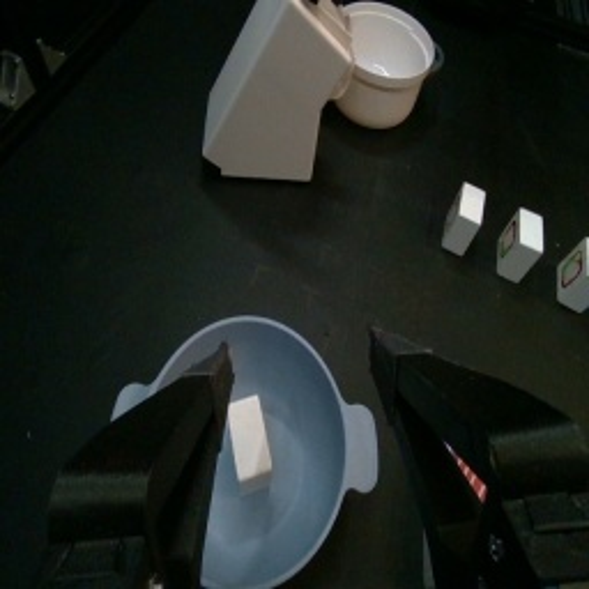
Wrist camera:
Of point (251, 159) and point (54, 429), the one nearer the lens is point (54, 429).
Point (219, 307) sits 32.6 cm from the camera.
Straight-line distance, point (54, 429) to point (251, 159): 25.4 cm.
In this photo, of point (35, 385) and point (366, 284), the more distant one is point (366, 284).
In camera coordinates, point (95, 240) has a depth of 34.4 cm.
